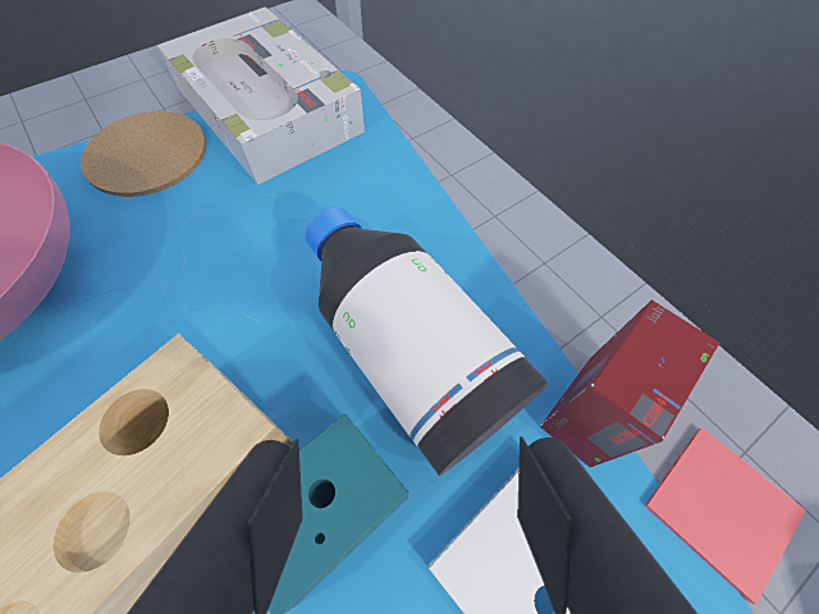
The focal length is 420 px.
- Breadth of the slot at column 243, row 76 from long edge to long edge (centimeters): 4.3 cm
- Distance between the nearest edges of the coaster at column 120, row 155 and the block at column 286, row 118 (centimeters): 0.7 cm
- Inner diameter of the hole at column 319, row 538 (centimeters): 0.4 cm
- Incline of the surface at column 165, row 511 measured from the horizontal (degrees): 0 deg
